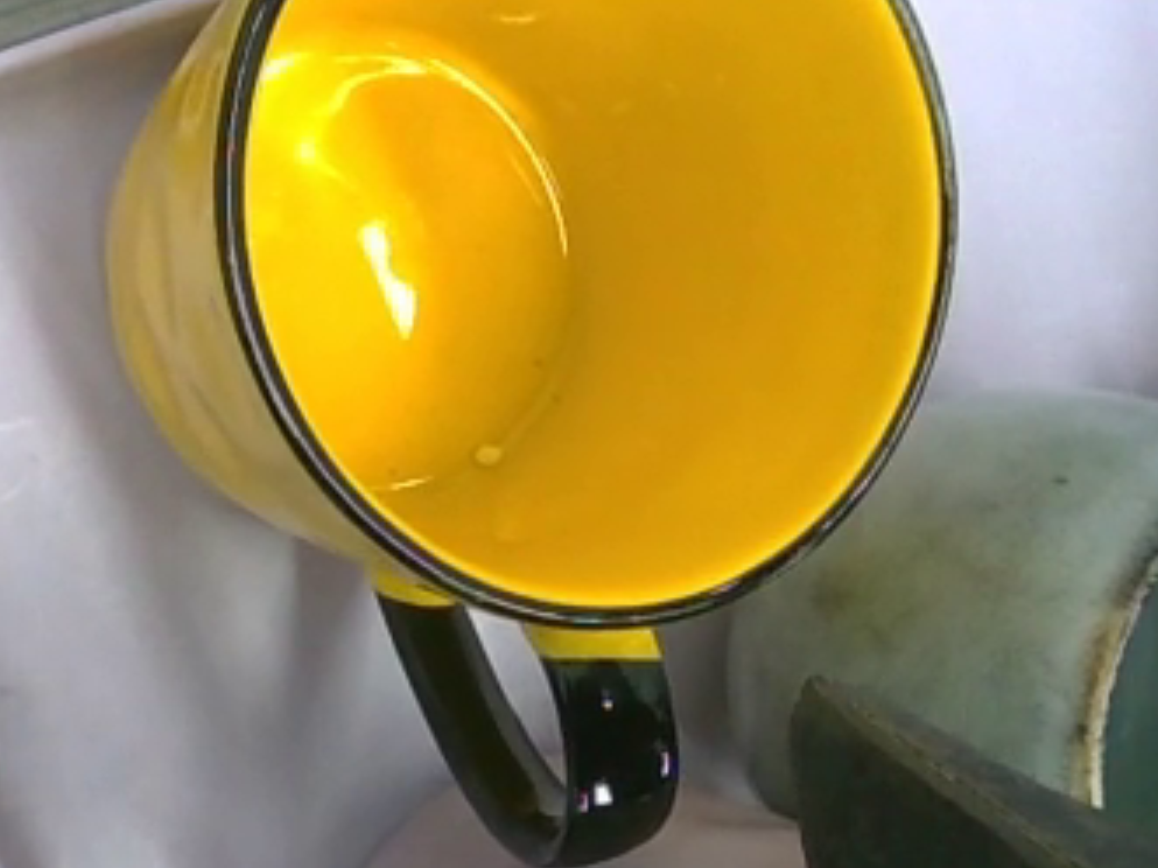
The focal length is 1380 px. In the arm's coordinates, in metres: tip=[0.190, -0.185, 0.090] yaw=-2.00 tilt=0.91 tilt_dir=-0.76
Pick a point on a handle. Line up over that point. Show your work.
Handle: pixel (572, 817)
Where the gripper would land: (212, 628)
Error right in the picture ≈ 0.023 m
Error up in the picture ≈ -0.015 m
Picture right, in the arm's axes = (cos(yaw), sin(yaw)) = (cos(-2.00), sin(-2.00)) = (-0.416, -0.909)
Picture up, in the arm's axes = (-sin(yaw), cos(yaw)) = (0.909, -0.416)
Move = error right × picture right + error up × picture up = 0.023 × (-0.416, -0.909) + (-0.015) × (0.909, -0.416) = (-0.023, -0.015) m
Goal = tip + move = (0.190, -0.185) + (-0.023, -0.015) = (0.167, -0.200) m
Distance to move = √((-0.023)² + (-0.015)²) = 0.027 m
Lined up to begin with (within 0.02 m)? 0.027 ≥ 0.02, so no
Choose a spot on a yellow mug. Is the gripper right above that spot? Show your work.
Yellow mug: pixel (533, 218)
Where the gripper would land: (212, 628)
Error right in the picture ≈ 0.049 m
Error up in the picture ≈ 0.066 m
Picture right, in the arm's axes = (cos(yaw), sin(yaw)) = (cos(-2.00), sin(-2.00)) = (-0.416, -0.909)
Picture up, in the arm's axes = (-sin(yaw), cos(yaw)) = (0.909, -0.416)
Move = error right × picture right + error up × picture up = 0.049 × (-0.416, -0.909) + 0.066 × (0.909, -0.416) = (0.040, -0.072) m
Goal = tip + move = (0.190, -0.185) + (0.040, -0.072) = (0.230, -0.257) m
Distance to move = √(0.040² + (-0.072)²) = 0.082 m
Lined up (within 0.02 m)? 0.082 ≥ 0.02, so no
